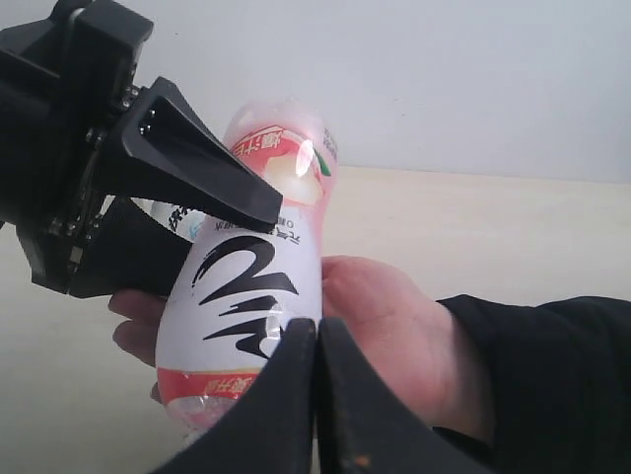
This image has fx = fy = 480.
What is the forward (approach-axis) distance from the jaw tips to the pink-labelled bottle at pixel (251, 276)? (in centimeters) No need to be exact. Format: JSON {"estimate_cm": 4}
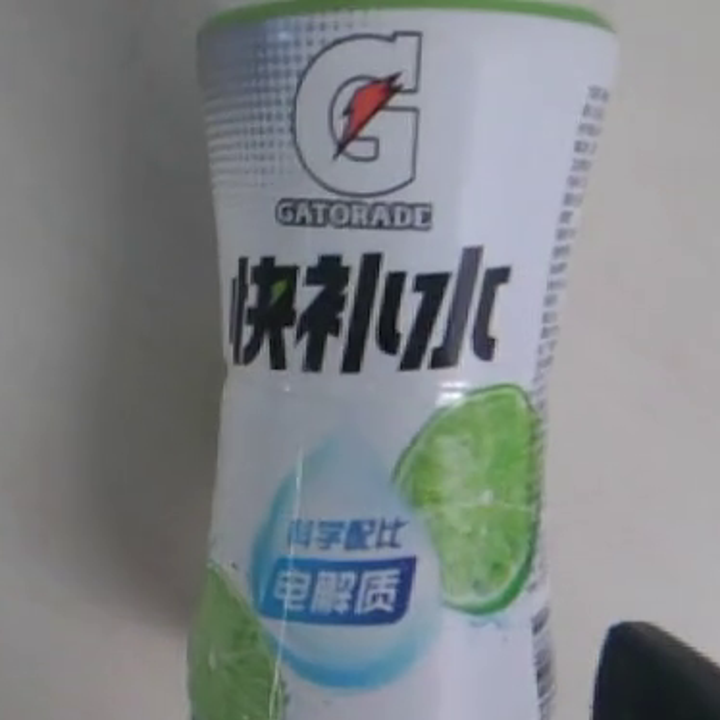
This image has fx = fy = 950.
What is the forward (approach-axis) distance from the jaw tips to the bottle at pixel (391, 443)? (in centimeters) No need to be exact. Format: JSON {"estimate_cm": 3}
